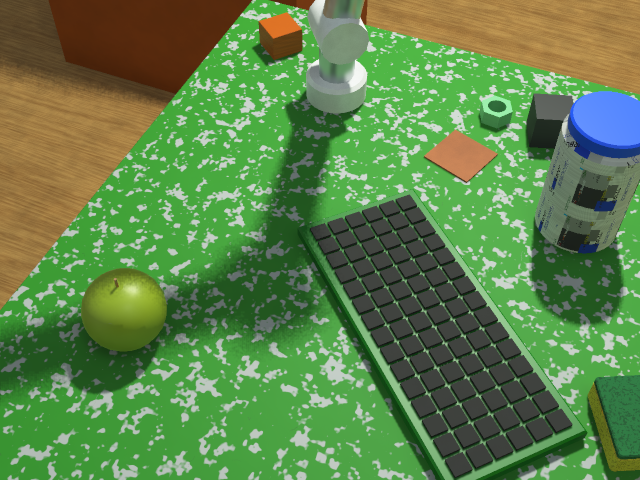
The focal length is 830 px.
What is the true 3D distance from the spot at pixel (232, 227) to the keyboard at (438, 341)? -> That's roughly 10 inches.
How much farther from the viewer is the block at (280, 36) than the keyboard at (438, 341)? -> Estimated 10 inches.
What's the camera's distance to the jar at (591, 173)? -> The depth is 29 inches.
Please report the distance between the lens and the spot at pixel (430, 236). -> Close to 32 inches.
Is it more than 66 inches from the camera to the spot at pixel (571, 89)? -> No
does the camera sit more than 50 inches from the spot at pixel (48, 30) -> Yes
